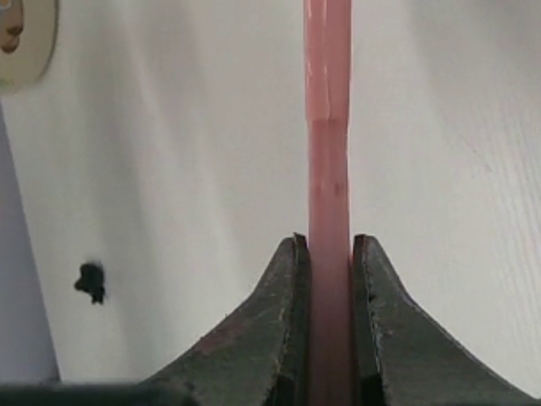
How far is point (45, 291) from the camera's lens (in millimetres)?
816

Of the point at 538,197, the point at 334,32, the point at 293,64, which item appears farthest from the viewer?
the point at 293,64

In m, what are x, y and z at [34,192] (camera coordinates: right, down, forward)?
(-0.253, -0.013, 0.786)

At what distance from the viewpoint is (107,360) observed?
0.716 metres

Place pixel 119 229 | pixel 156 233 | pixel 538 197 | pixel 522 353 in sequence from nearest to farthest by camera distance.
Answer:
pixel 538 197 → pixel 522 353 → pixel 156 233 → pixel 119 229

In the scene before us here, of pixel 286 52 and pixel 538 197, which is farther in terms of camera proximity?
pixel 286 52

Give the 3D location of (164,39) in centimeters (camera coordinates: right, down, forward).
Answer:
(-7.8, -12.1, 52.2)

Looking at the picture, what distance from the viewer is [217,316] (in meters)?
0.537

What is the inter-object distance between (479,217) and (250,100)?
0.183 metres

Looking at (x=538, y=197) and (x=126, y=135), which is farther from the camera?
(x=126, y=135)

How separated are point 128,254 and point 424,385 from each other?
57.4 centimetres

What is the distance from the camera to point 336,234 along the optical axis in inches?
5.15

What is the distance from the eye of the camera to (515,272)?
0.317 meters

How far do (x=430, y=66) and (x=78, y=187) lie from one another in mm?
445

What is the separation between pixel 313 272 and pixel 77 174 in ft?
1.951

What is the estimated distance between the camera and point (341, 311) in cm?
12.0

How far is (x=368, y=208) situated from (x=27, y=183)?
52.4 cm

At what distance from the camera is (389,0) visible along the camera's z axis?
1.130ft

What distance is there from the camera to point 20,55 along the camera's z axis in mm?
651

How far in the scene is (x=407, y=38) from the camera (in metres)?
0.340

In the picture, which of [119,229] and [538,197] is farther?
[119,229]

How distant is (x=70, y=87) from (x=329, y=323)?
597mm

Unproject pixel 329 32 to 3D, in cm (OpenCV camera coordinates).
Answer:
(1.2, -3.5, 14.0)
